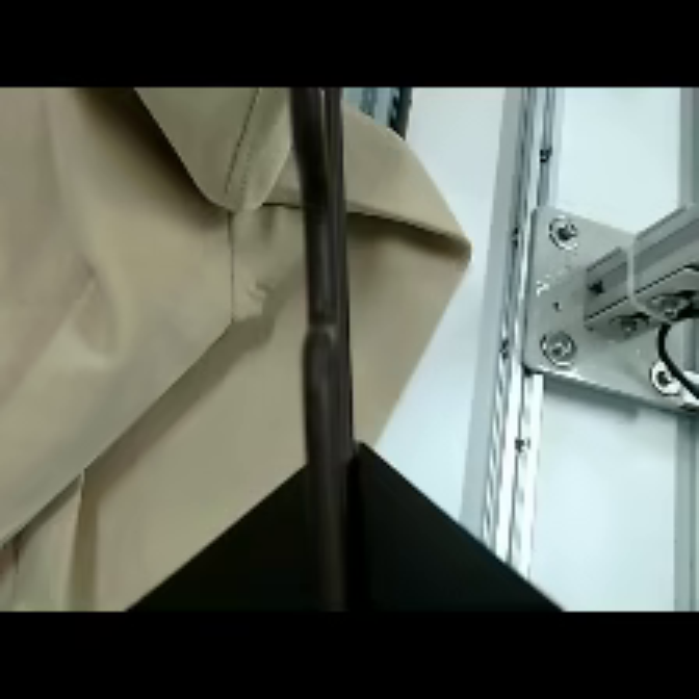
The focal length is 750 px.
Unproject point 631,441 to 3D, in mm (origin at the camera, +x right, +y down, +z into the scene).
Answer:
(168, 45, 413)

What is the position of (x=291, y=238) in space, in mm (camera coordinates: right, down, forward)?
(-17, -61, 375)

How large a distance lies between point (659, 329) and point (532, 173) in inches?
4.57

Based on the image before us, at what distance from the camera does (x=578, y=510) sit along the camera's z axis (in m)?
0.392

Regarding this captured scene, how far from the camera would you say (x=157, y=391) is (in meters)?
0.324

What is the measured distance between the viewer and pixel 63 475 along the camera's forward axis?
308 mm

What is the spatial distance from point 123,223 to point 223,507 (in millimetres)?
134

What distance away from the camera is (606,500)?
1.309 feet

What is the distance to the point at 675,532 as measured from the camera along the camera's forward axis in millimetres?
406

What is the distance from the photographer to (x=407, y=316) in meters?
0.392

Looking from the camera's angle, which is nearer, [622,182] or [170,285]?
[170,285]

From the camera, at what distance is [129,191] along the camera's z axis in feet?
1.095

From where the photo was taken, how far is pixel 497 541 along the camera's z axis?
37.1 cm

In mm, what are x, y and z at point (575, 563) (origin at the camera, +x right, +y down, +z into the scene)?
(128, 104, 384)

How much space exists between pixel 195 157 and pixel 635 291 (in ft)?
0.713

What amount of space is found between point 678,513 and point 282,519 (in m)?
0.386

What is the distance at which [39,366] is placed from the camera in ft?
1.012

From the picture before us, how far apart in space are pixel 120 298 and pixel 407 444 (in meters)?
0.156

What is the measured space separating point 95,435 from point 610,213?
0.323m

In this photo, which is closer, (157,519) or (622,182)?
(157,519)
